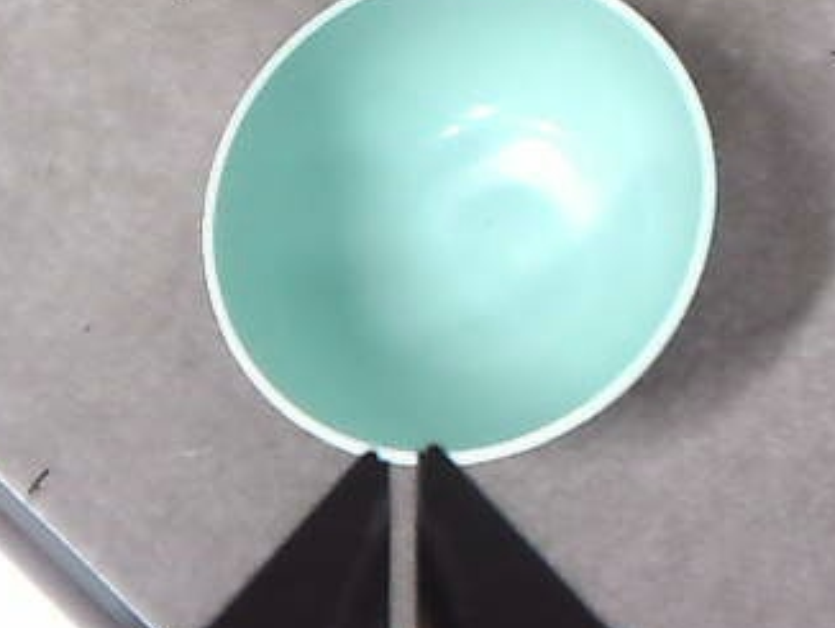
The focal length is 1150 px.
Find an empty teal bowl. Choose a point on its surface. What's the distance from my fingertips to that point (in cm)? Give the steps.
Where the fingertips would meet: at (405, 487), depth ≈ 12.3 cm
Empty teal bowl: at (459, 201), depth ≈ 31.5 cm
Forward = object depth − fingertip depth = 31.5 − 12.3 = 19.2 cm
Right of the fingertips ≈ 1.6 cm
Down from the fingertips ≈ -3.2 cm
Distance = √(forward² + right² + down²) = √(19.2² + 1.6² + (-3.2)²) = 19.5 cm
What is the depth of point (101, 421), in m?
0.337
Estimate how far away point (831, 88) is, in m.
0.296
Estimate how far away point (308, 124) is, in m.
0.296
